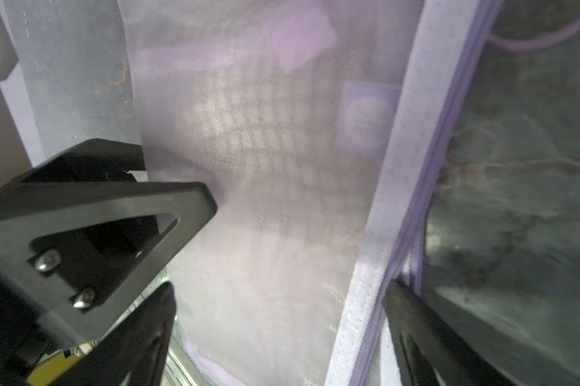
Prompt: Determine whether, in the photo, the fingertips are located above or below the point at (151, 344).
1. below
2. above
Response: 2

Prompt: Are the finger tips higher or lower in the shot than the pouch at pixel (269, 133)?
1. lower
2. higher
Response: 1

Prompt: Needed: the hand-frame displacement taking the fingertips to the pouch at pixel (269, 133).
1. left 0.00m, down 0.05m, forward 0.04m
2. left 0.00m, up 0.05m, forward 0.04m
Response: 2

